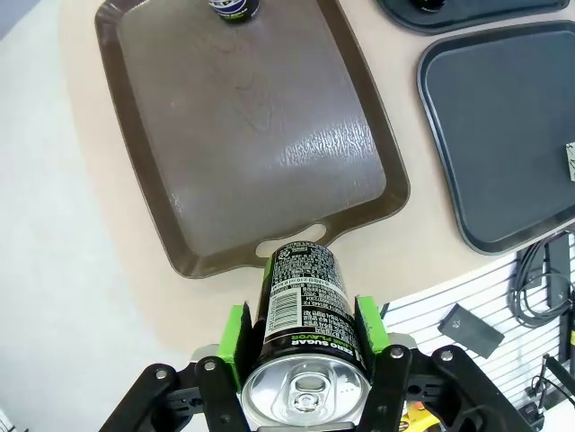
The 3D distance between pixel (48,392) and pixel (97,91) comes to 651 millimetres.
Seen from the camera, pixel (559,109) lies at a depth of 310 millimetres.
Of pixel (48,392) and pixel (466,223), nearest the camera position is pixel (466,223).
